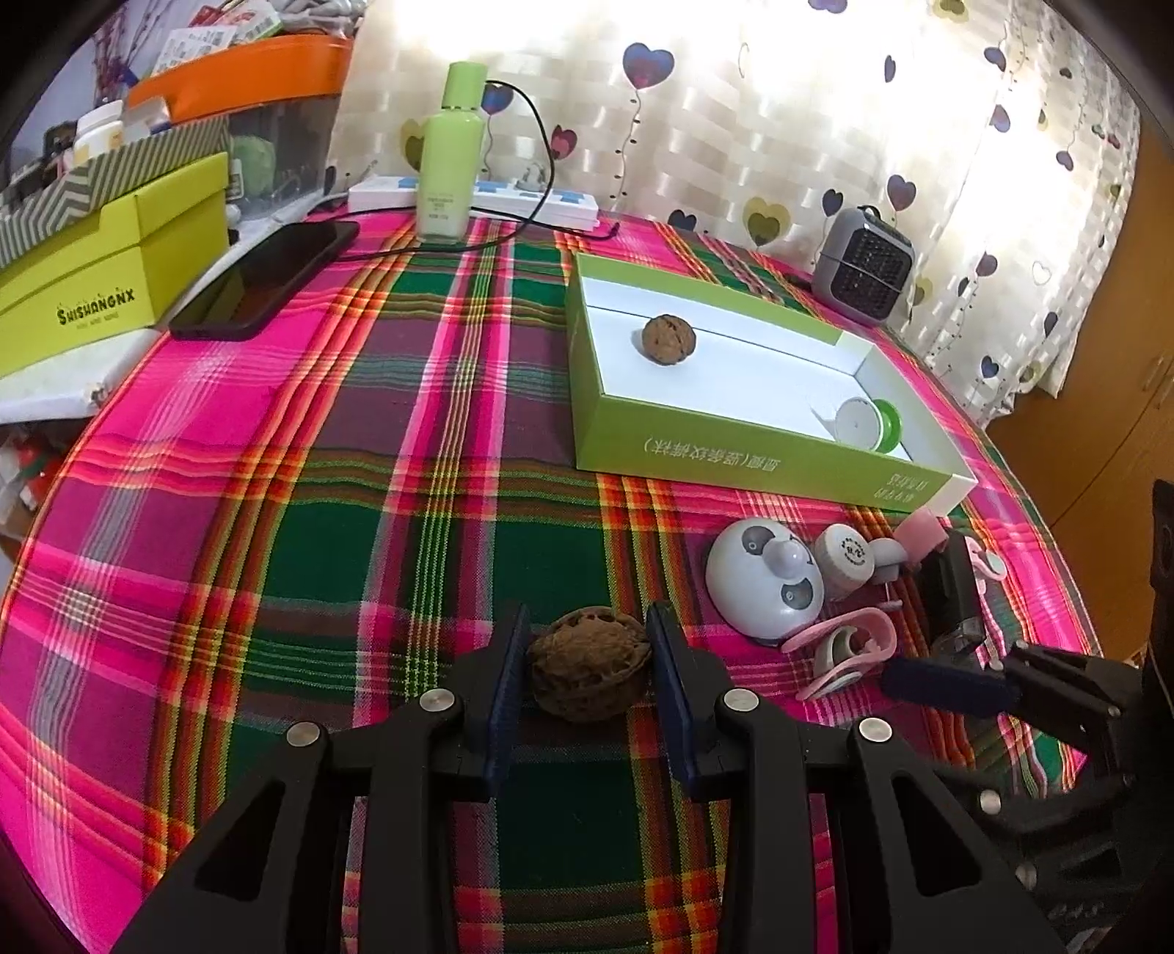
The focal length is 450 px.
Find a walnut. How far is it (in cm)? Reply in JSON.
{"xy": [668, 338], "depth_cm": 22.2}
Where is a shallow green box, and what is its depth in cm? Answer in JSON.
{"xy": [734, 450], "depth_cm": 16.5}
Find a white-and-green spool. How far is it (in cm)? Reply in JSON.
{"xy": [866, 424], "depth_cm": 20.8}
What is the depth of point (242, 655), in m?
0.097
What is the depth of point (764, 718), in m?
0.071
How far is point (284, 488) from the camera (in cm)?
13.5
